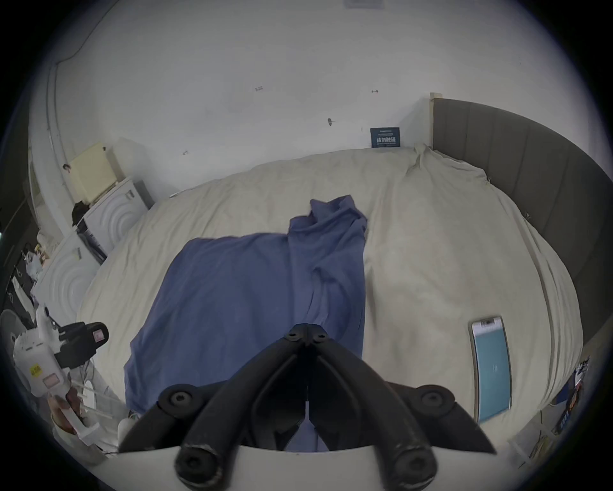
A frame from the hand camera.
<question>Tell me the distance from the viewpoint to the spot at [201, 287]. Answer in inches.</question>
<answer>approx. 14.1 in</answer>
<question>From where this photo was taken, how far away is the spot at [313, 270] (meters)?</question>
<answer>approx. 0.326 m</answer>
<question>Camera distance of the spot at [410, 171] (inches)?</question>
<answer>approx. 21.3 in</answer>
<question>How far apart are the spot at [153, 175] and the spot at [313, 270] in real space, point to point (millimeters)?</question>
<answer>approx. 1627 mm</answer>
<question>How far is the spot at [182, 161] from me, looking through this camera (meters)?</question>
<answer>approx. 1.024 m</answer>
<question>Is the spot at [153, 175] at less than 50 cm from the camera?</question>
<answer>no</answer>
